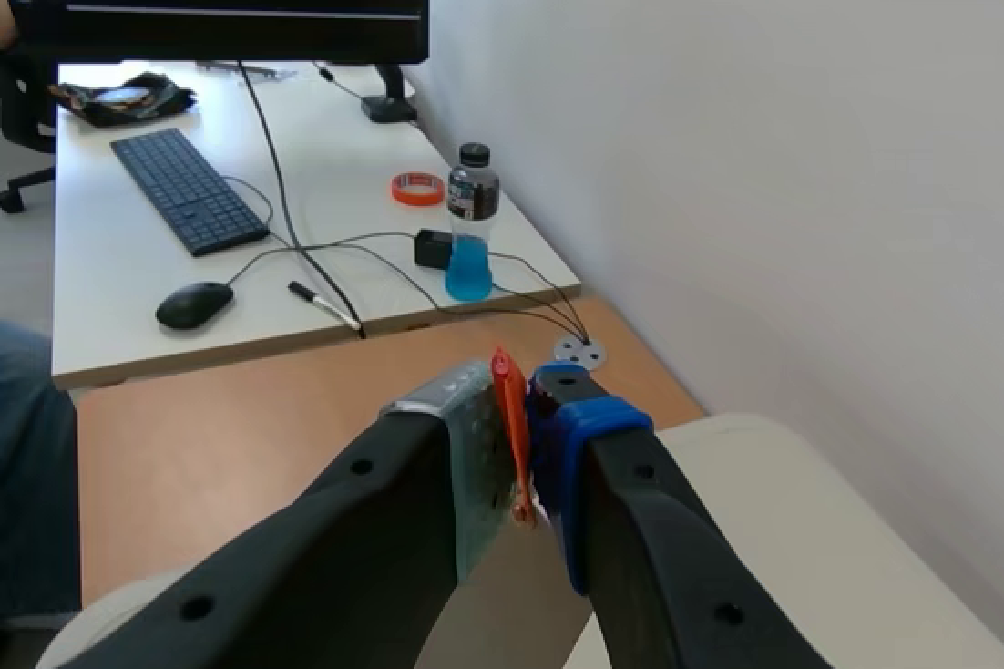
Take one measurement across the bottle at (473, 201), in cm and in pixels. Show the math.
Physical span ≈ 22.4 cm
Endpoints: (472, 300), (475, 143)
Span in the image = √((475 − 472)² + (300 − 143)²) = 157 px
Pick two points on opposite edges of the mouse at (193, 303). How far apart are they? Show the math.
Physical span ≈ 8.5 cm
Endpoints: (166, 325), (219, 283)
Span in the image = √((219 − 166)² + (325 − 283)²) = 68 px
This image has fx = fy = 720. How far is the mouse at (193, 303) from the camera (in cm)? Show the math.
Depth = focal length × physical span / span in the image = 720 × 8.5 / 68 = 90.0 cm
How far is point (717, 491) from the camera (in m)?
0.535
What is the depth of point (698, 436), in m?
0.576
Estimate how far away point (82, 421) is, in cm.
76.7
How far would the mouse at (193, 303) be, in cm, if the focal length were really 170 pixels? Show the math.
Depth = focal length × physical span / span in the image = 170 × 8.5 / 68 = 21.2 cm
